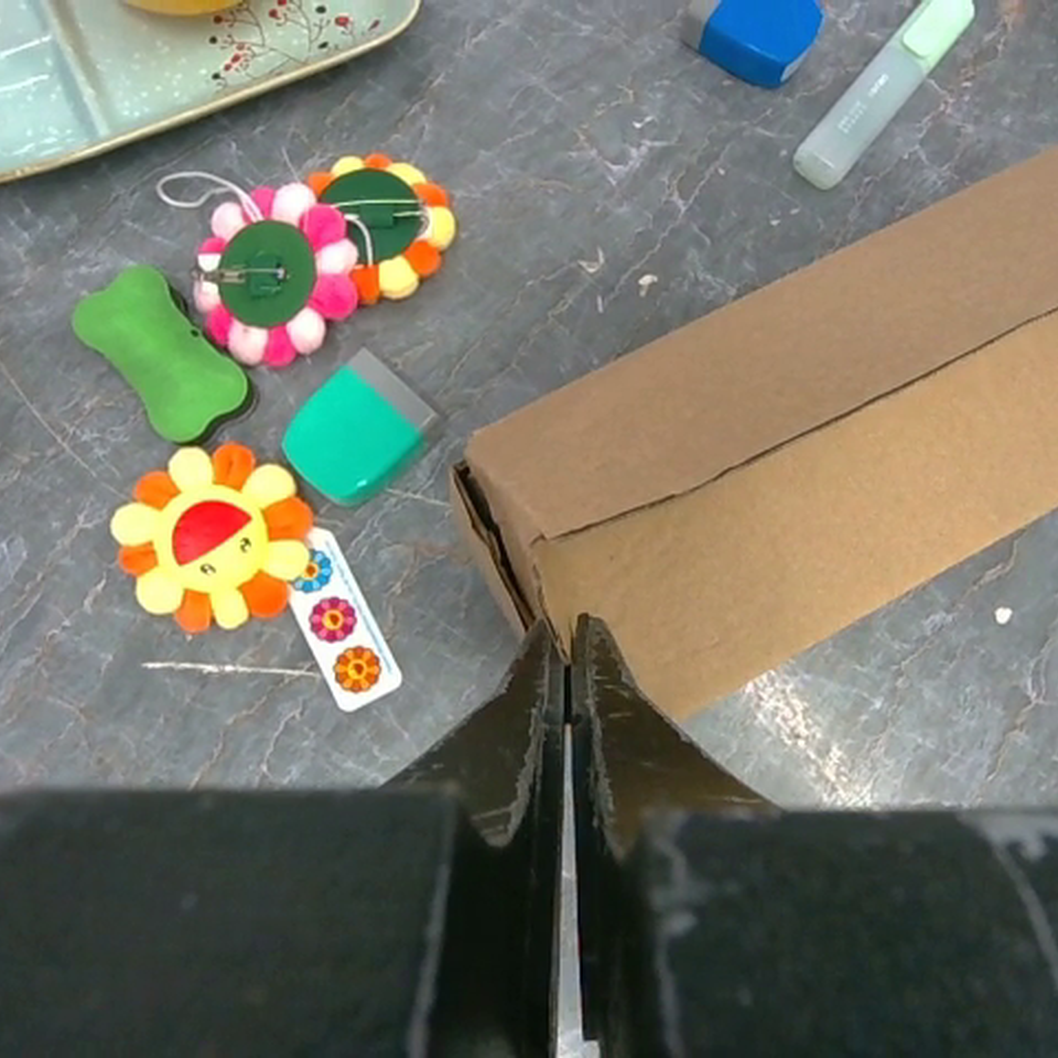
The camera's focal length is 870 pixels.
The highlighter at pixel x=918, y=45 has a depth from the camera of 38cm.
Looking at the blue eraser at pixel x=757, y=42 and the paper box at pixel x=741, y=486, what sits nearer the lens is the paper box.
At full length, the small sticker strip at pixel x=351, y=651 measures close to 6cm.
